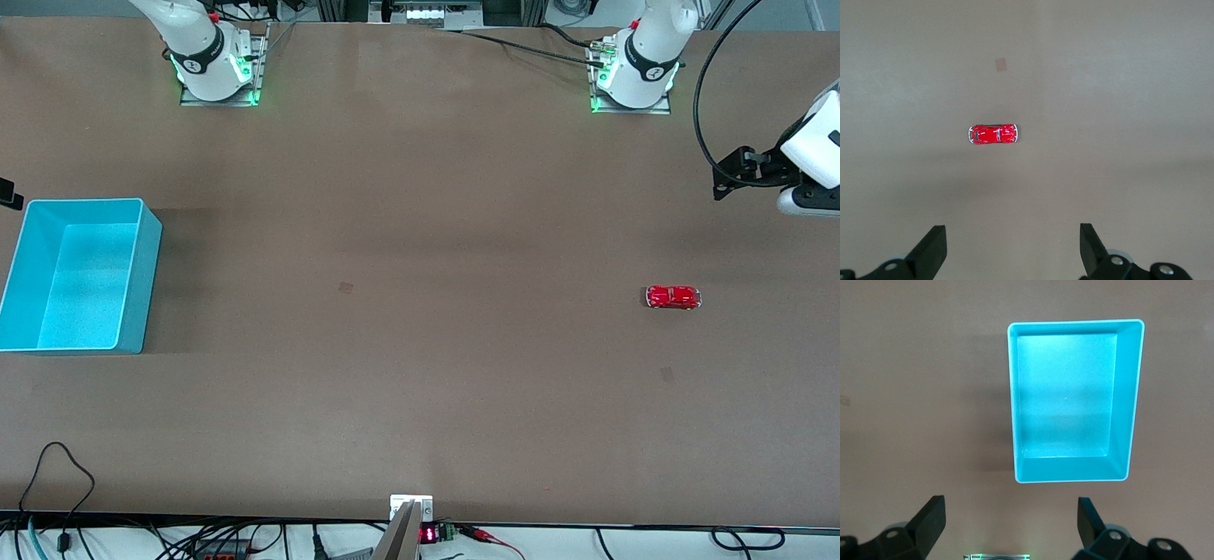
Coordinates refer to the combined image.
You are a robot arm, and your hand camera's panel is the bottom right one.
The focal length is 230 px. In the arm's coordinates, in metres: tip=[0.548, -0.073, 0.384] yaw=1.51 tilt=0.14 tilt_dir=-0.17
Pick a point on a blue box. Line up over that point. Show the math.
Blue box: pixel (1130, 402)
Where the gripper would land: (1024, 404)
Offset right in the picture ≈ 0.211 m
Offset up in the picture ≈ 0.019 m
Picture right, in the arm's axes = (cos(yaw), sin(yaw)) = (cos(1.51), sin(1.51)) = (0.061, 0.998)
Picture up, in the arm's axes = (-sin(yaw), cos(yaw)) = (-0.998, 0.061)
Move = offset right × picture right + offset up × picture up = 0.211 × (0.061, 0.998) + 0.019 × (-0.998, 0.061) = (-0.006, 0.212) m
Target = tip + move = (0.548, -0.073) + (-0.006, 0.212) = (0.542, 0.139) m
Distance to move = √((-0.006)² + 0.212²) = 0.212 m
Lined up to begin with (within 0.02 m)? 0.212 ≥ 0.02, so no
